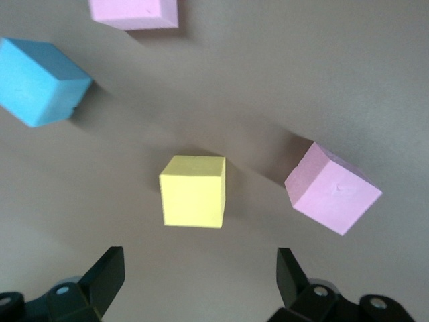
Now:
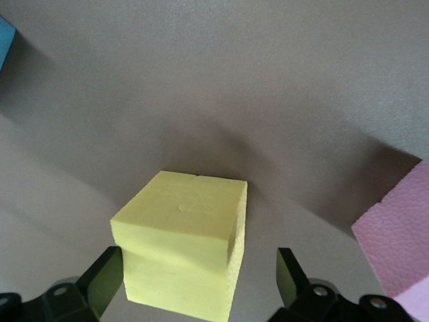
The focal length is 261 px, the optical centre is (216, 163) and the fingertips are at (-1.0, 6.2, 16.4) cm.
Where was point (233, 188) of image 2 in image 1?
[218, 159]
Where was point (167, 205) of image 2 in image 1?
[186, 168]
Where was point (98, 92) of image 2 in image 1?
[138, 111]
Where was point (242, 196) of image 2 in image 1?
[222, 165]
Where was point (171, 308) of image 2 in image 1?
[190, 223]
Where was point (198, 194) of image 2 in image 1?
[200, 163]
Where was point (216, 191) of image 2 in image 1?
[209, 161]
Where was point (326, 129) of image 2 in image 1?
[264, 127]
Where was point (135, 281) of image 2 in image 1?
[171, 208]
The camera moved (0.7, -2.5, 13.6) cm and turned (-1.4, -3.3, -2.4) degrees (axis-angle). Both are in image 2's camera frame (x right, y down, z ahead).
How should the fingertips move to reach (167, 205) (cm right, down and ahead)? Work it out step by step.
In image 1: (186, 168)
Lens distortion: small
With the camera's turn undone = (186, 168) rotated by (1.4, 3.3, 2.4) degrees = (201, 161)
Parallax in y = 161 - 205 = -44 px
Pixels from centre = 161 - 163 = -2 px
Depth = (focal length * move down - pixels from centre * move ahead) / parallax = (261 * (-2.5) - (-2) * 13.6) / (-44) = (-652.5 - (-27.2)) / (-44) = -625.3 / (-44) = 14.2 cm
Right of the camera = (x - centre x) * depth / focal length = (167 - 216) * 14.2 / 261 = -2.7 cm
Down from the camera = (y - centre y) * depth / focal length = (205 - 163) * 14.2 / 261 = 2.3 cm
Offset = (right, down, depth) - fingertips = (-2.7, 2.3, 14.2) - (-1.0, 6.2, 16.4) = (-1.7, -3.9, -2.2) cm
Would the fingertips close on that exact spot? no
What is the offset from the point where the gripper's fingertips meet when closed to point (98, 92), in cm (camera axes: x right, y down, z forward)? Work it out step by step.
In image 1: (138, 111)
Lens distortion: small
With the camera's turn undone = (138, 111) rotated by (1.4, 3.3, 2.4) degrees = (156, 102)
Parallax in x = 156 - 98 = 58 px
Pixels from centre = 156 - 216 = -60 px
Depth = (focal length * move right - pixels from centre * move ahead) / parallax = (261 * 0.7 - (-60) * 13.6) / 58 = (182.7 - (-816)) / 58 = 998.7 / 58 = 17.2 cm
Right of the camera ≈ -7.9 cm
Down from the camera ≈ -4.8 cm
Offset = (right, down, depth) - fingertips = (-7.9, -4.8, 17.2) - (-1.0, 6.2, 16.4) = (-6.9, -11.0, 0.8) cm
Would the fingertips close on that exact spot? no
